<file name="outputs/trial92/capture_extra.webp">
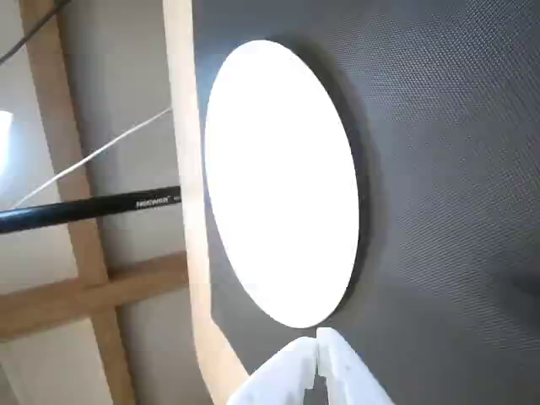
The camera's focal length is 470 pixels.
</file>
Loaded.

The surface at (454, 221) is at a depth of 5.9 inches.
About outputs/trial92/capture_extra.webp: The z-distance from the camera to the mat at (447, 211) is 6.0 inches.
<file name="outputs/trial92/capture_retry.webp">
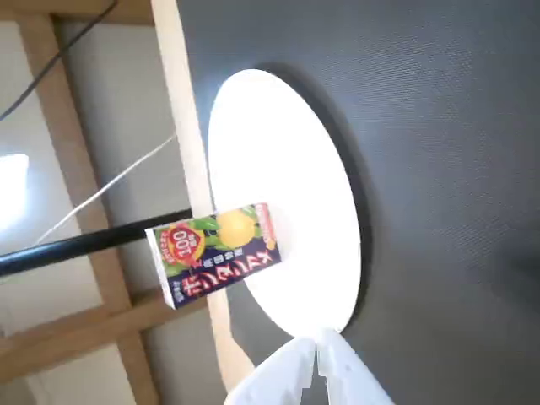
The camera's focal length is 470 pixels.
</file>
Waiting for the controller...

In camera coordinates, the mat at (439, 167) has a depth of 6.1 inches.
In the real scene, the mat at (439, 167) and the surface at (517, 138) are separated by 1.4 inches, point to point.
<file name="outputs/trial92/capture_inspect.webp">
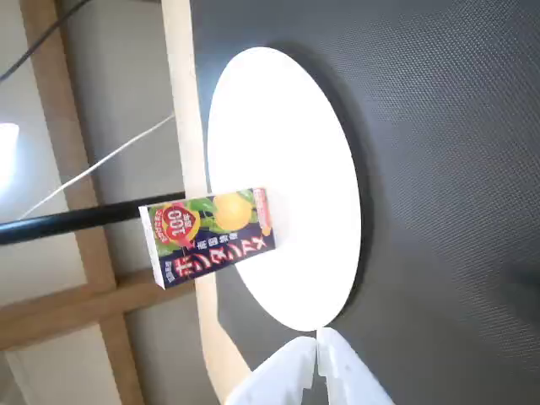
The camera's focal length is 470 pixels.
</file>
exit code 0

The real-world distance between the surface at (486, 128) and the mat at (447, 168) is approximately 0.9 inches.
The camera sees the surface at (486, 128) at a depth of 5.1 inches.
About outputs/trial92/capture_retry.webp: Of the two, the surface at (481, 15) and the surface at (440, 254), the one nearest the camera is the surface at (481, 15).
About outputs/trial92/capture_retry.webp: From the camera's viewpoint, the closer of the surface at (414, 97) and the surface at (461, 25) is the surface at (461, 25).
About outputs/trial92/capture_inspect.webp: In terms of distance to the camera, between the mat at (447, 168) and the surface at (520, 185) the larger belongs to the mat at (447, 168).
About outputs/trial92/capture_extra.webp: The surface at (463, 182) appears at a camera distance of 5.7 inches.
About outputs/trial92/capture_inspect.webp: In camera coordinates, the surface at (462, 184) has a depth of 5.6 inches.
